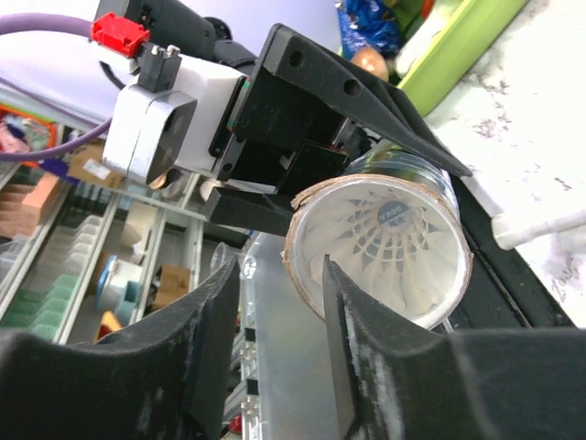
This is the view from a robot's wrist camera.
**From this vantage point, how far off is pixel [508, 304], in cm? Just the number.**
33.2

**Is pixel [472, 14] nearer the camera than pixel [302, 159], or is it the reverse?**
pixel [302, 159]

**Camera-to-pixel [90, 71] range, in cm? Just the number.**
61.4

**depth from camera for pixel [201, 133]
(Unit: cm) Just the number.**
20.2

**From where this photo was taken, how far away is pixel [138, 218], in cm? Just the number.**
270.5

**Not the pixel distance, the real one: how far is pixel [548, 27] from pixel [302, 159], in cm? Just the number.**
34.5

